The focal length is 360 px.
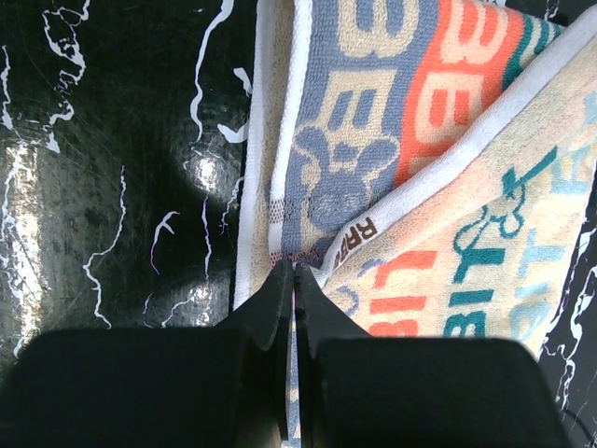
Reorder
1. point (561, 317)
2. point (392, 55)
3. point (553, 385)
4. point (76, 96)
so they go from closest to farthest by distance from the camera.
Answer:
point (76, 96), point (392, 55), point (561, 317), point (553, 385)

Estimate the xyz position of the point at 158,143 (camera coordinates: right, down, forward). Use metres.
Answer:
(-0.054, -0.032, 0.139)

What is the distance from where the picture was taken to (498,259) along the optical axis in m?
0.23

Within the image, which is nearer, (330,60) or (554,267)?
(330,60)

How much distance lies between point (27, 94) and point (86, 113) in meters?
0.02

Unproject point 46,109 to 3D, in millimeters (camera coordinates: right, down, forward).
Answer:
(-86, -40, 122)

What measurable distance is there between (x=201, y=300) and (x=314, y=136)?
0.287 ft

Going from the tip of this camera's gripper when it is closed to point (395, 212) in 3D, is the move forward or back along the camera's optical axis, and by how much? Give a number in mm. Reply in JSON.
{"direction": "forward", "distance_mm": 25}

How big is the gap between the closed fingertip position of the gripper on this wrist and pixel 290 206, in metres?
0.03

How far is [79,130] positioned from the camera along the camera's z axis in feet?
0.42

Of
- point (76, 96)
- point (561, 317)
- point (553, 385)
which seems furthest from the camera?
point (553, 385)

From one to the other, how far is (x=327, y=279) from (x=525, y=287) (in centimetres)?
17.0

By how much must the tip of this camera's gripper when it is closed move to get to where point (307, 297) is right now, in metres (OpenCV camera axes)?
(0.004, 0.000, -0.047)

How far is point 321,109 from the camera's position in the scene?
0.15 metres

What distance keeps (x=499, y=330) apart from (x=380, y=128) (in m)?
0.18

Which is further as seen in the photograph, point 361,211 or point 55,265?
point 361,211

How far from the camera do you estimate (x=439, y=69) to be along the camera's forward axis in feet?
0.55

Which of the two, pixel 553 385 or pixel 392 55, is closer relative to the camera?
pixel 392 55

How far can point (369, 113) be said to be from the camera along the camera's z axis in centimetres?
16.1

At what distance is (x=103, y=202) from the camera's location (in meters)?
0.14

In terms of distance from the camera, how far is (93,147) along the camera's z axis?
130 mm

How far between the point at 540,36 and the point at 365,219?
0.14m

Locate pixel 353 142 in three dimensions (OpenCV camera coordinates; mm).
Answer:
(24, -38, 162)

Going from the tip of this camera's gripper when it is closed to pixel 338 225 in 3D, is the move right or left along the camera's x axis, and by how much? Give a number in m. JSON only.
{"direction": "right", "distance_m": 0.020}

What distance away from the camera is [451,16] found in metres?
0.15

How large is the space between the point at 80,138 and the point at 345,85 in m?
0.10

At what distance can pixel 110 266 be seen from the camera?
0.14 meters
